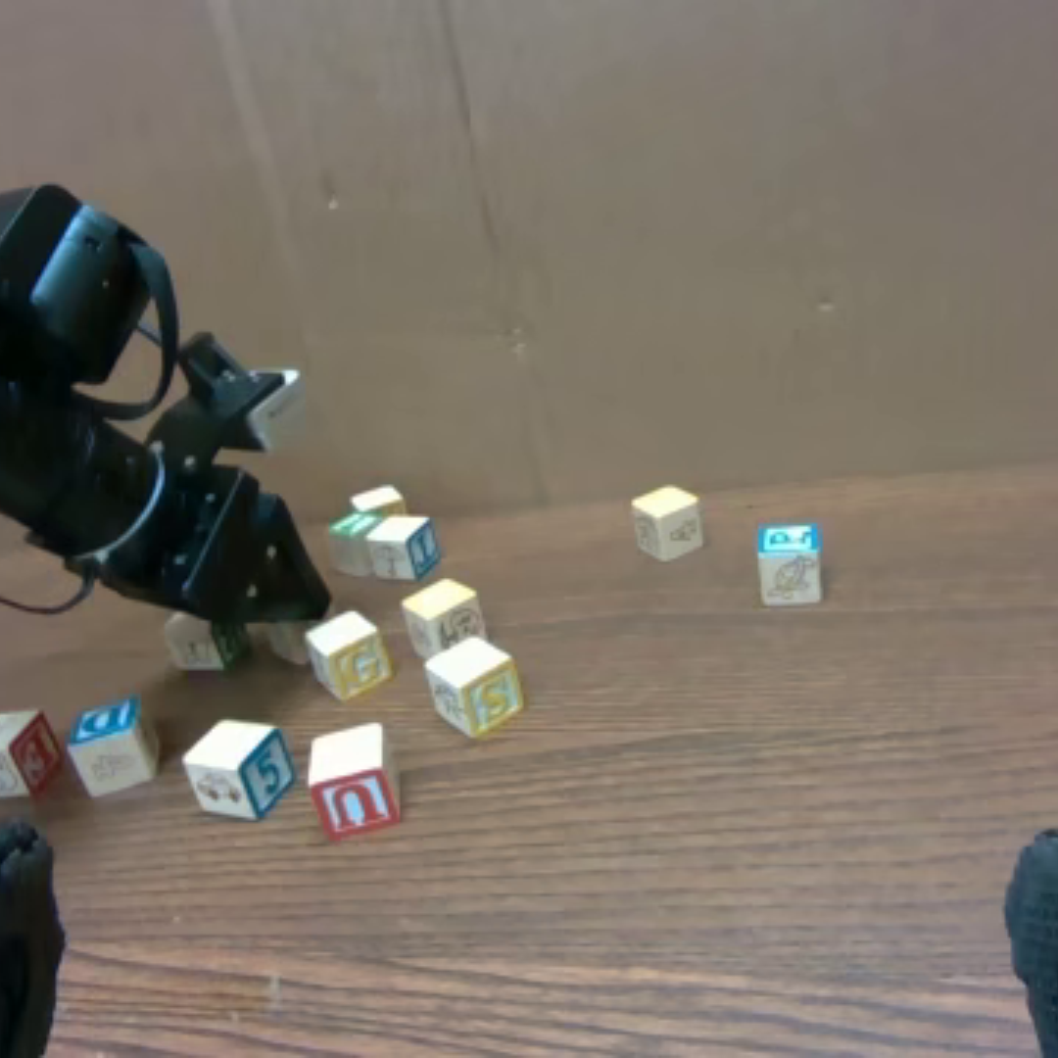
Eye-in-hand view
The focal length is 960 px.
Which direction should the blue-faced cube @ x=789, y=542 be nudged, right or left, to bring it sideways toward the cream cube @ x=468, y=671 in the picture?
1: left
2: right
1: left
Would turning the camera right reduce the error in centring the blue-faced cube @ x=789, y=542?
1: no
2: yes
2: yes
